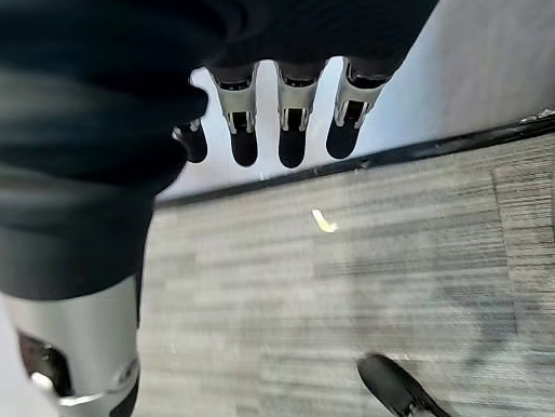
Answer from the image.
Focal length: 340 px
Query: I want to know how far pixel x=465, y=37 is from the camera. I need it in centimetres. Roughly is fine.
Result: 45
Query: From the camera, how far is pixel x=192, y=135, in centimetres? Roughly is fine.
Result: 16
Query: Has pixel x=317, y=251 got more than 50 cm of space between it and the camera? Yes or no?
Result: yes
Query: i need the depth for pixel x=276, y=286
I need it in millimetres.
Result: 728
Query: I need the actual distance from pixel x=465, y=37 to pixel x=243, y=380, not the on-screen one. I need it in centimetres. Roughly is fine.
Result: 70
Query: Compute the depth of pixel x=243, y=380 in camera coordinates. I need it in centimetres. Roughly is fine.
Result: 70
